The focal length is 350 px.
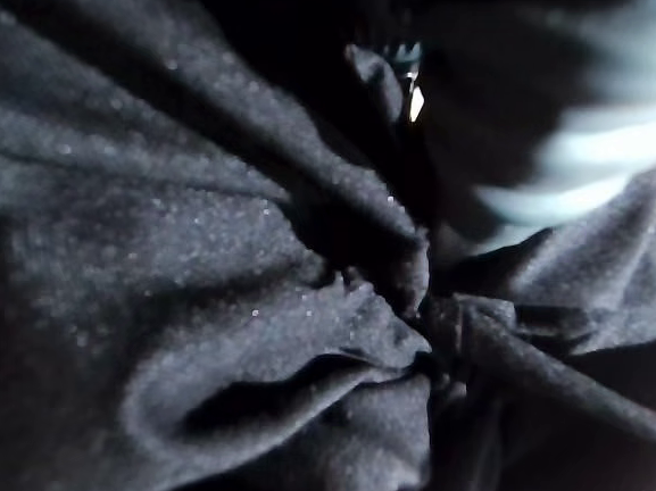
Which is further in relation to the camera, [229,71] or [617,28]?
[229,71]

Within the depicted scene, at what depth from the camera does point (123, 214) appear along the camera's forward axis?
0.058 m

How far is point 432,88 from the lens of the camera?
64mm

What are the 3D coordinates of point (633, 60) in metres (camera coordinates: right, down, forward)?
(0.039, -0.023, 0.045)

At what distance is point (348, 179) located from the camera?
64 millimetres

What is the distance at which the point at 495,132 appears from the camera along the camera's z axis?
2.47 inches

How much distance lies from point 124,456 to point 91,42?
2.49 inches

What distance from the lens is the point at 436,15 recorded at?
0.179 feet

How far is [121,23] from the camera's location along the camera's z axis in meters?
0.060

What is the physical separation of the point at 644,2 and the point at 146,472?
85 millimetres

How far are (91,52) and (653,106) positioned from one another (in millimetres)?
86

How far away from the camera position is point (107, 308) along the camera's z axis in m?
0.056

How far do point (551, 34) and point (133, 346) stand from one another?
0.235ft

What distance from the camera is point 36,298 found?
52 millimetres

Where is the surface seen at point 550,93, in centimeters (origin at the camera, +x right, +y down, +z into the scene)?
(3.2, -2.2, 5.2)

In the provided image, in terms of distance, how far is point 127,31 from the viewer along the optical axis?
0.060 m

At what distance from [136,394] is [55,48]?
5.5 cm

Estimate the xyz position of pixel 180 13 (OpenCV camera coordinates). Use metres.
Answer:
(-0.024, -0.038, 0.062)
